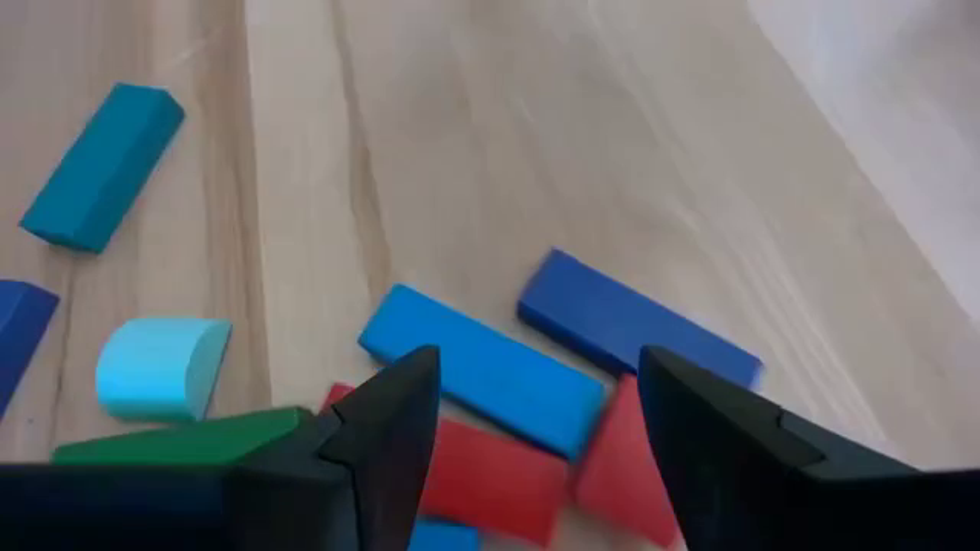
**How far the fingers are from the red block seen at column 620, row 492 in inches? Digits only.**
2.0

**Project the fingertip-to-small blue block seen at column 83, row 201 vector onto the approach axis: how long is it in inches? Digits only.**
3.4

**Which one, up or down in the camera frame, makes the tool point straight at the small blue block seen at column 83, row 201?**
up

**left/right distance from the fingertips to the small blue block seen at column 83, row 201
Measure in inches.**
6.4 to the left

